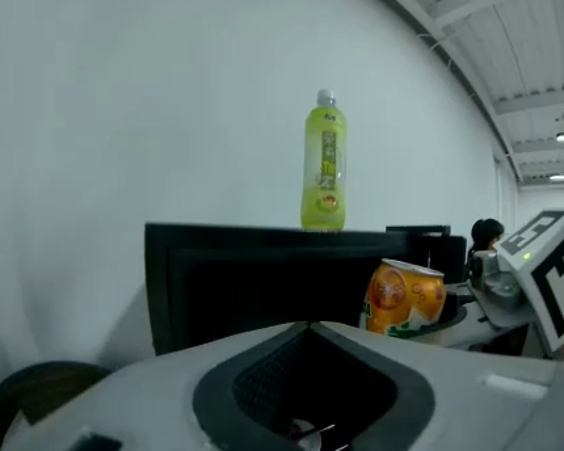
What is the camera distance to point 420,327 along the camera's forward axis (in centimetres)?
10.9

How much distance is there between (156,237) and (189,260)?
0.111 feet

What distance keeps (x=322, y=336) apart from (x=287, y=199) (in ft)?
1.84

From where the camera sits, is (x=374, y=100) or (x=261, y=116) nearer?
(x=261, y=116)

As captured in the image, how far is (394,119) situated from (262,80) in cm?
71.0

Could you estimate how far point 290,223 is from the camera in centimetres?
64.0

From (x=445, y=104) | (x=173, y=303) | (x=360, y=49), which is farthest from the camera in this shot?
(x=445, y=104)

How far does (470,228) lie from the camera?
1382 millimetres

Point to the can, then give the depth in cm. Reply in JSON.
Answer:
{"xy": [407, 298], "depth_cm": 11.5}

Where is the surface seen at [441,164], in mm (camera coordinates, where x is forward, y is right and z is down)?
(1091, 1099, -437)

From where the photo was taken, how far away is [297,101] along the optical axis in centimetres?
63.8

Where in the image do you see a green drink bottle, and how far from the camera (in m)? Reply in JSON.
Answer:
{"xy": [325, 165], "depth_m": 0.252}

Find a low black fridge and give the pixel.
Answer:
(243,282)

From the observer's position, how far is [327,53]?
26.96 inches

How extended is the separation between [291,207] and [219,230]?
0.48 meters

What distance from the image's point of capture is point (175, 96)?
1.589ft

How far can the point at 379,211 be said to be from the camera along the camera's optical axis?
0.82m

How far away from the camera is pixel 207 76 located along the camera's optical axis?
1.689 feet

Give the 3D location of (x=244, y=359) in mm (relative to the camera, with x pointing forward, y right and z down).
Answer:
(68, -16, 52)

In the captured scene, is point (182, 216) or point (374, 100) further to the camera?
point (374, 100)
